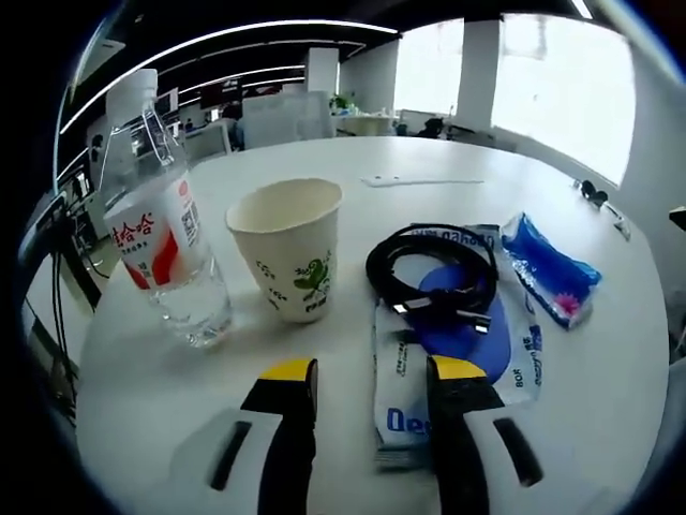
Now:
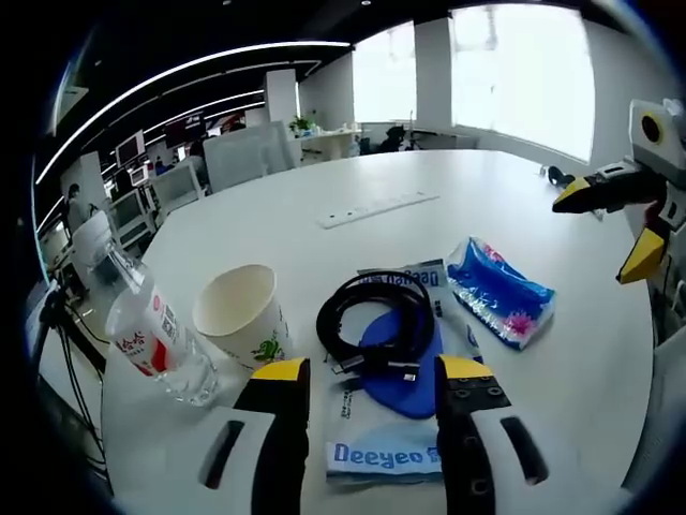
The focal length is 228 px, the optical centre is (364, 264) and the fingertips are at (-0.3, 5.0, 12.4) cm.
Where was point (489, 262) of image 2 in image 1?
[541, 239]
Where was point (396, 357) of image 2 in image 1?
[465, 306]
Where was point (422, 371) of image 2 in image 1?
[493, 325]
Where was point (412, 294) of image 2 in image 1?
[469, 252]
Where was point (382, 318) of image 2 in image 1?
[439, 270]
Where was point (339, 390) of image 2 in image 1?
[393, 339]
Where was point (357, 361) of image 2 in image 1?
[423, 303]
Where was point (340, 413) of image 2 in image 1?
[395, 368]
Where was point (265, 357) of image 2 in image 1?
[308, 285]
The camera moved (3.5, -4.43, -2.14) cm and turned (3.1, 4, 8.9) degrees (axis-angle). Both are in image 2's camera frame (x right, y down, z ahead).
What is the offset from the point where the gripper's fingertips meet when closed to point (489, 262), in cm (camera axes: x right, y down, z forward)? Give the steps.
Same point in image 1: (541, 239)
Lens distortion: too large to triangulate
Estimated depth ~ 23.5 cm
Right of the camera ~ 14.4 cm
Down from the camera ~ -0.2 cm
Offset = (right, down, depth) - fingertips = (14.4, -0.2, 23.5) - (-0.3, 5.0, 12.4) = (14.7, -5.2, 11.1) cm
Would closing now pinch that exact spot? no
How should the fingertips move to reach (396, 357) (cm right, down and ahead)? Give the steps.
Same point in image 1: (465, 306)
Lens distortion: too large to triangulate
Estimated depth ~ 15.8 cm
Right of the camera ~ 2.3 cm
Down from the camera ~ 7.0 cm
Offset = (right, down, depth) - fingertips = (2.3, 7.0, 15.8) - (-0.3, 5.0, 12.4) = (2.6, 2.0, 3.4) cm
Would closing now pinch that exact spot? no
